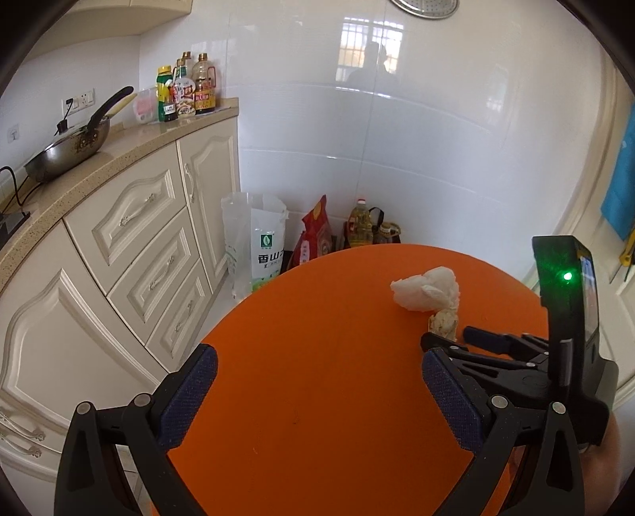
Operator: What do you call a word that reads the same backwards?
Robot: A palindrome
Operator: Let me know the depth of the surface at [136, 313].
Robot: ~58.3 centimeters.
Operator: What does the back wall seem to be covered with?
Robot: Glossy white tiles
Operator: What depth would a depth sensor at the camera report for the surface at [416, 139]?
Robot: ~86.2 centimeters.
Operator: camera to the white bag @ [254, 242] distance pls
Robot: ~103.1 centimeters.
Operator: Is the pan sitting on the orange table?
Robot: No, the pan is on the counter.
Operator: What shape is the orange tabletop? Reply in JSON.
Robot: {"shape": "round"}
